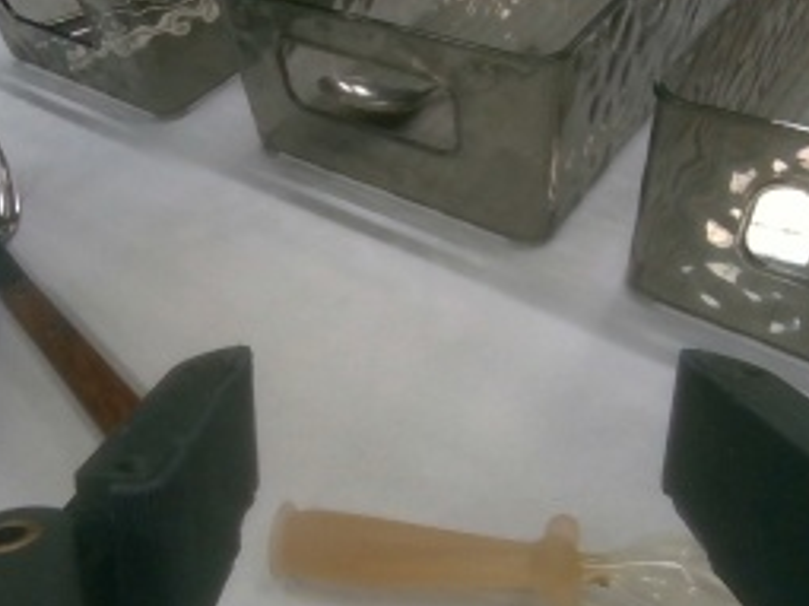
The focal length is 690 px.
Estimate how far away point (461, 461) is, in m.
0.209
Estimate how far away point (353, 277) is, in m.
0.264
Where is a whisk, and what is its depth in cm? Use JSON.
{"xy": [648, 591], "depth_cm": 17.9}
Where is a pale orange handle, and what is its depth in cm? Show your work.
Location: (337, 547)
Endpoints: (274, 557), (578, 568)
Size in the image = √((578 - 274)² + (568 - 557)²) = 304 px
Real size ≈ 7.8 cm
Distance = focal length · real size / size in the image = 690 · 7.8 / 304 = 17.7 cm
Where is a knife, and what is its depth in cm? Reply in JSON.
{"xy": [106, 401], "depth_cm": 22.4}
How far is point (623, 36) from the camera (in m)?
0.240
